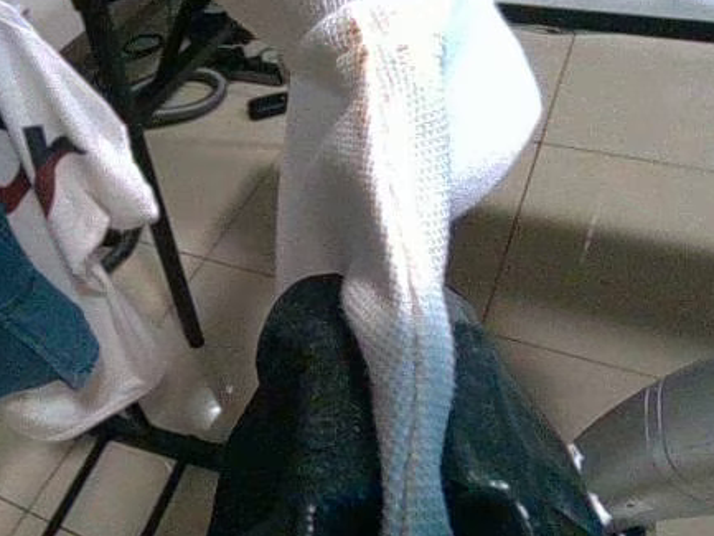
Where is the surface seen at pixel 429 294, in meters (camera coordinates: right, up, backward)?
(0.007, -0.003, -0.064)

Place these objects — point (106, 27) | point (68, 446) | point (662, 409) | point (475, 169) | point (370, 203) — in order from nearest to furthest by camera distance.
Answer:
1. point (370, 203)
2. point (475, 169)
3. point (662, 409)
4. point (106, 27)
5. point (68, 446)

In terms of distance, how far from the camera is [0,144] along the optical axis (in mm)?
529

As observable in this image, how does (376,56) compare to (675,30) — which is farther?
(675,30)

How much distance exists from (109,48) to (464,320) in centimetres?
80.0

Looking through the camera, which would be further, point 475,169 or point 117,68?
point 117,68

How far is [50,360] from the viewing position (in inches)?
23.71

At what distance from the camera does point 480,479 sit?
60 millimetres

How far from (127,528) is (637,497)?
0.734 meters

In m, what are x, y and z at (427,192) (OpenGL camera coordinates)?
(0.007, 0.008, -0.069)

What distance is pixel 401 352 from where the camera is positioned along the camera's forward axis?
0.062 meters

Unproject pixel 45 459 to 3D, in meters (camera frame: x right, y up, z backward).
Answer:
(-0.486, -0.299, -1.011)

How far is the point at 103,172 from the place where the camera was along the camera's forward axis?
1.834 ft

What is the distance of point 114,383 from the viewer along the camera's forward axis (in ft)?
2.434

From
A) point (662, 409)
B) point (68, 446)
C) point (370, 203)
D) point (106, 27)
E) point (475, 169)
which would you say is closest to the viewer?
point (370, 203)

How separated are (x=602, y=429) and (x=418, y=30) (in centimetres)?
45.9

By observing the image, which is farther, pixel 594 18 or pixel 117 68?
pixel 117 68

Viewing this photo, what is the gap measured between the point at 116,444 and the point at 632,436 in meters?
0.815

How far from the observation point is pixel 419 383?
62mm

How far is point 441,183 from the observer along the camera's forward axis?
7.0 cm

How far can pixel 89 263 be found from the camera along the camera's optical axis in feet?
2.011
